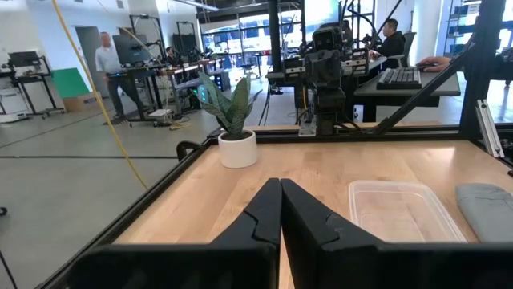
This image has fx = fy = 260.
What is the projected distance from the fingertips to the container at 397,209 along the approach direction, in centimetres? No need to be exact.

27 centimetres

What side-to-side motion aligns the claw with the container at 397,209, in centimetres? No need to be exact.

right 22 centimetres

